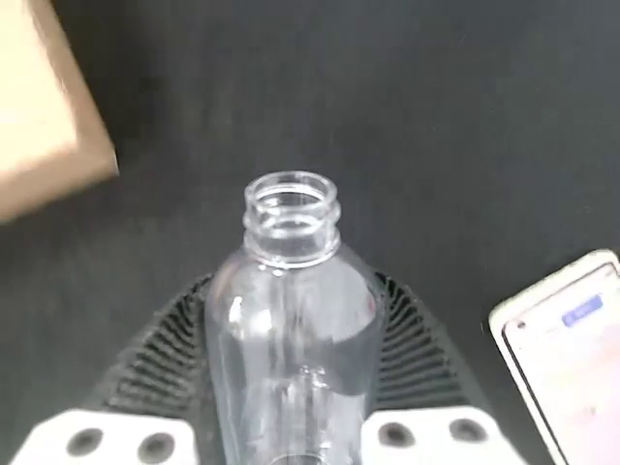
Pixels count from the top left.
[request] What's the depth to point x=484, y=248?
[reply] 22 centimeters.
[request] 9.2 centimeters — is the phone seen at x=567, y=359 closer than that to the camera?
[reply] No.
[request] Determine whether point x=320, y=104 is located at a distance greater than 15 centimeters from the camera.
[reply] Yes.
[request] Let me know the depth of point x=614, y=281.
[reply] 23 centimeters.
[request] How far from the camera would you say point x=465, y=34 is?
[reply] 22 centimeters.
[request] Point x=226, y=170 — depth?
[reply] 21 centimeters.
